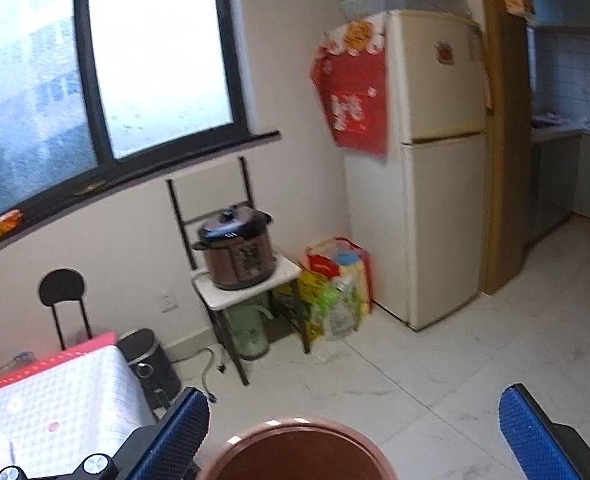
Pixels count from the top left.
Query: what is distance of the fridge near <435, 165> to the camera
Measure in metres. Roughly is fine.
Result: Around 1.3 meters
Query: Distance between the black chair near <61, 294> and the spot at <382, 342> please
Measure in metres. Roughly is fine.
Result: Around 1.4 meters
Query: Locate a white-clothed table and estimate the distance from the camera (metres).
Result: <78, 394>, 0.5 meters
